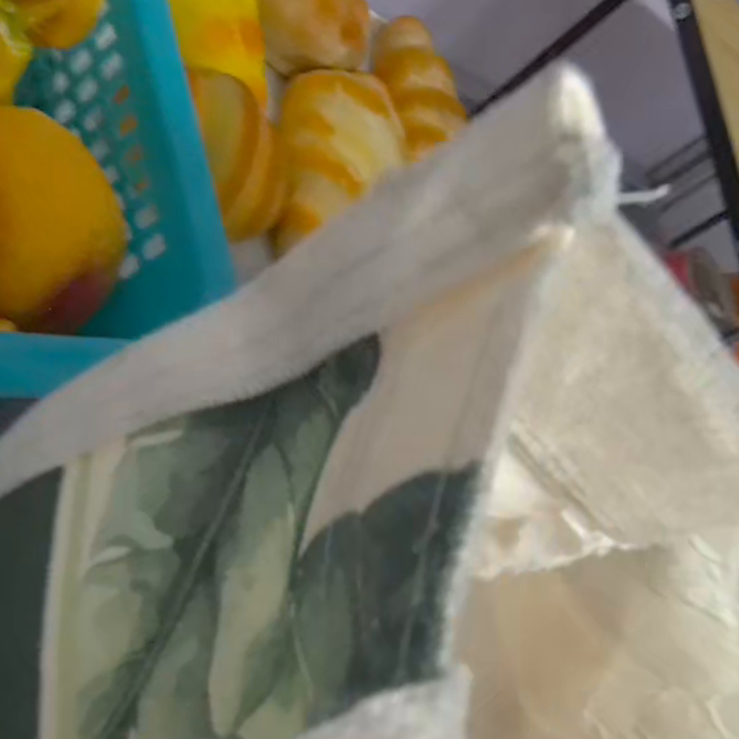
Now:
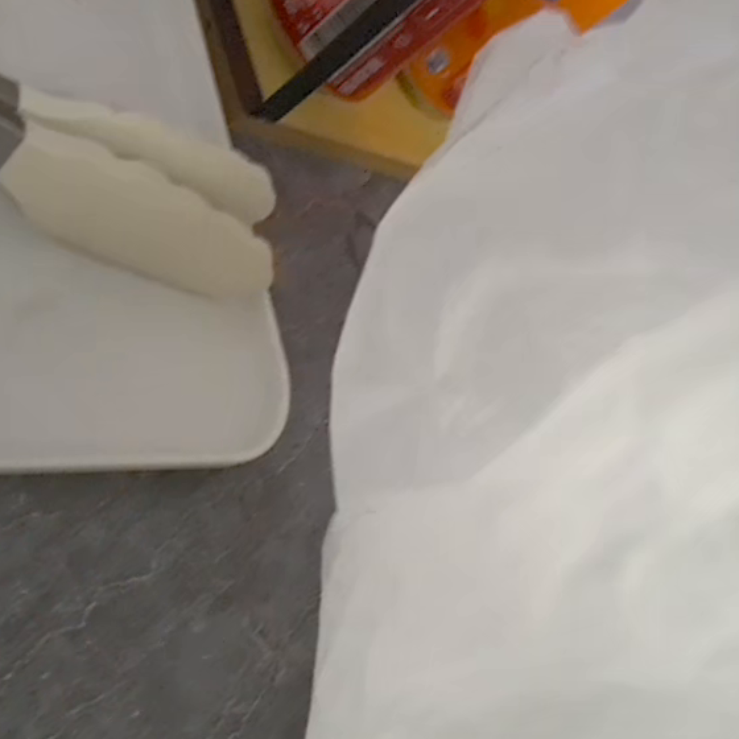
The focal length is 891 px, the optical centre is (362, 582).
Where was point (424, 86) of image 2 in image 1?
hidden
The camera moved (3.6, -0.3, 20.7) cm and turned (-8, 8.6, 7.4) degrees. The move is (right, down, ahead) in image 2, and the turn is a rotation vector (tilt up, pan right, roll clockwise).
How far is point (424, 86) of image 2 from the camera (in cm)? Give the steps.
Match in image 1: hidden, so can't triangulate
Depth by eye ≈ 41.4 cm
